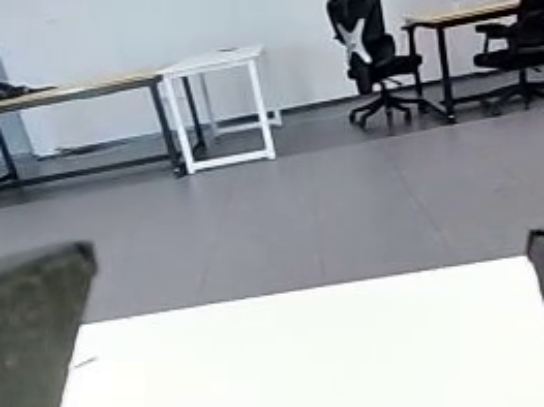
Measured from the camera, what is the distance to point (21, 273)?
0.256 ft

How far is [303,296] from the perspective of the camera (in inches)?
21.06

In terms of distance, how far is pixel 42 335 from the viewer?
8.2 cm

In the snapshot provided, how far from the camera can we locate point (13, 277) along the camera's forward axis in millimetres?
76
